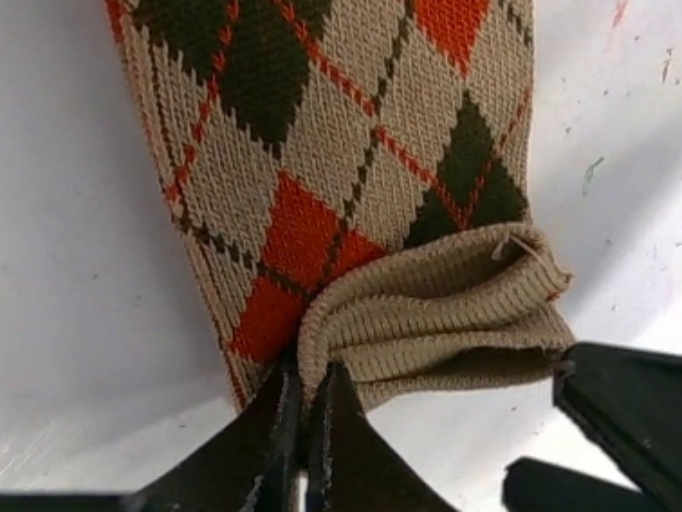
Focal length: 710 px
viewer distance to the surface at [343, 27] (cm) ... 11.4
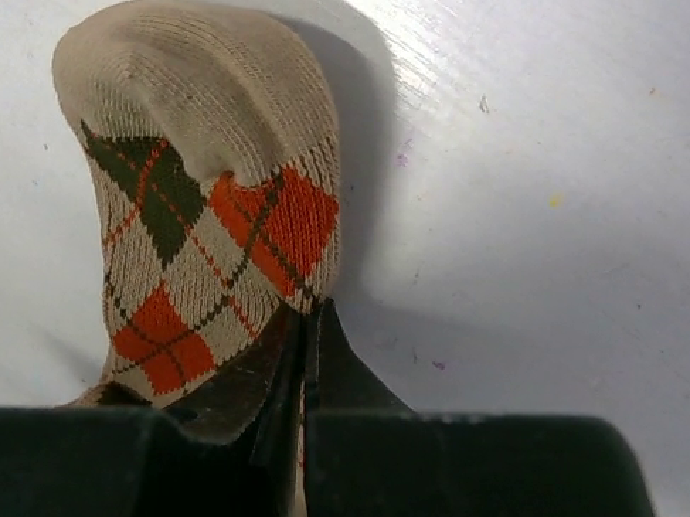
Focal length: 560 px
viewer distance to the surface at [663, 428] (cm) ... 12.5
